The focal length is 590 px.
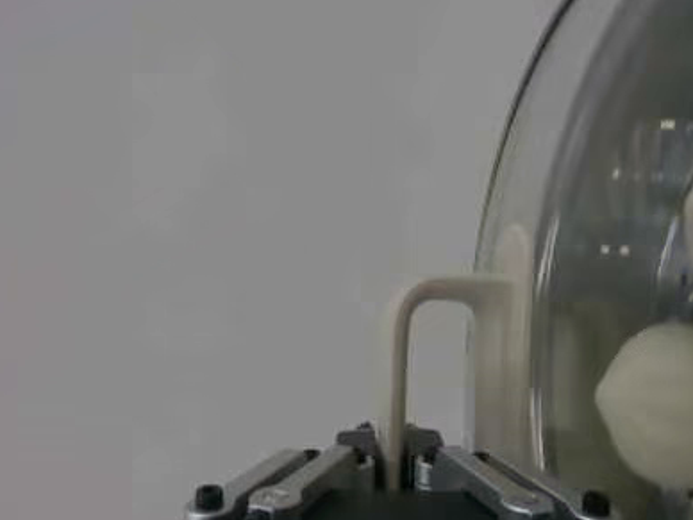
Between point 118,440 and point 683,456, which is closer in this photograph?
point 683,456

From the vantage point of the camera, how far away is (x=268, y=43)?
21.14 inches

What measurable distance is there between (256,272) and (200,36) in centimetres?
21.5

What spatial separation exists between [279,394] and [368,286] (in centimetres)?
12.3

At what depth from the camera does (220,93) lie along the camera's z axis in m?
0.531

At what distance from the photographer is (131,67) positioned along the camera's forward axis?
20.80 inches

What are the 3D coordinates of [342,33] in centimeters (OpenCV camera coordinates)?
(-0.4, -20.4, 54.0)

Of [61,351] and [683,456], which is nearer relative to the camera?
[683,456]

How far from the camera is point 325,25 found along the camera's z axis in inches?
21.26

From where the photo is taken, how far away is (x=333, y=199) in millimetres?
531

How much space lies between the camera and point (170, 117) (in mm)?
527

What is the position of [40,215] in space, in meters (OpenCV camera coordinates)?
(-0.263, -0.038, 0.514)

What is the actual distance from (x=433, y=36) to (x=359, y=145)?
12.2 cm

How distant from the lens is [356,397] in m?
0.515

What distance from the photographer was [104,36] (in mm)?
529

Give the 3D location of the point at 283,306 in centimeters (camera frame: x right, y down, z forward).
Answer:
(-5.6, 4.1, 52.1)

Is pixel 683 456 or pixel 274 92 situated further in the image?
pixel 274 92

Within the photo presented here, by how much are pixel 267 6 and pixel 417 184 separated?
0.209m

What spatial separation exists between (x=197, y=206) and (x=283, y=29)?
0.176m

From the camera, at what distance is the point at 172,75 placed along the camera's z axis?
20.87 inches

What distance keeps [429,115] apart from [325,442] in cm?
30.7
